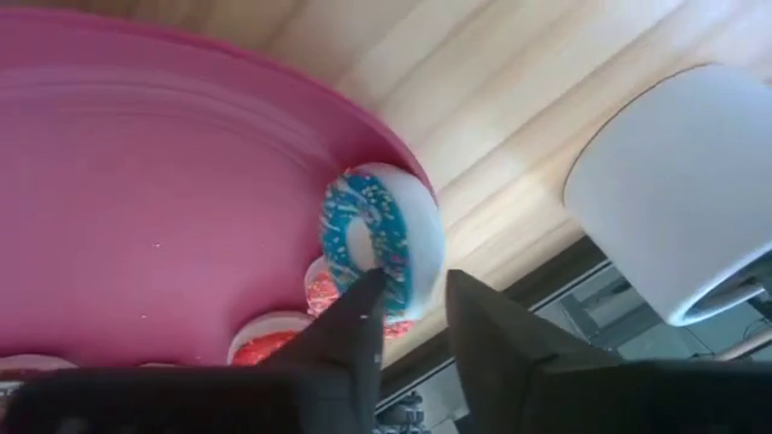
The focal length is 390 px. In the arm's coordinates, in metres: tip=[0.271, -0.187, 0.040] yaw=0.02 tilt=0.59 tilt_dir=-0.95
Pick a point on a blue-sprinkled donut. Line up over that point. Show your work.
Blue-sprinkled donut: at (369, 238)
Spot straight below the gripper: (421, 287)
Offset right in the image ~ -0.010 m
Offset up in the image ~ 0.008 m
Image right, in the arm's axes = (cos(yaw), sin(yaw)) = (cos(0.02), sin(0.02)) = (1.000, 0.020)
Image up, in the arm's axes = (-sin(yaw), cos(yaw)) = (-0.020, 1.000)
Move = offset right * image right + offset up * image up = -0.010 * (1.000, 0.020) + 0.008 * (-0.020, 1.000) = (-0.010, 0.008) m
Target = tip + move = (0.271, -0.187) + (-0.010, 0.008) = (0.261, -0.179) m
Distance to move = sqrt((-0.010)**2 + 0.008**2) = 0.013 m
Lined up before the move (within 0.02 m)? 0.013 < 0.02, so yes
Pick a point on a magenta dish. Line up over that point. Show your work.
Magenta dish: at (144, 192)
Spot straight below the gripper: (421, 287)
Offset right in the image ~ -0.065 m
Offset up in the image ~ 0.019 m
Image right, in the arm's axes = (cos(yaw), sin(yaw)) = (cos(0.02), sin(0.02)) = (1.000, 0.020)
Image up, in the arm's axes = (-sin(yaw), cos(yaw)) = (-0.020, 1.000)
Move = offset right * image right + offset up * image up = -0.065 * (1.000, 0.020) + 0.019 * (-0.020, 1.000) = (-0.065, 0.018) m
Target = tip + move = (0.271, -0.187) + (-0.065, 0.018) = (0.206, -0.169) m
Distance to move = sqrt((-0.065)**2 + 0.018**2) = 0.067 m
Lined up before the move (within 0.02 m)? 0.067 >= 0.02, so no
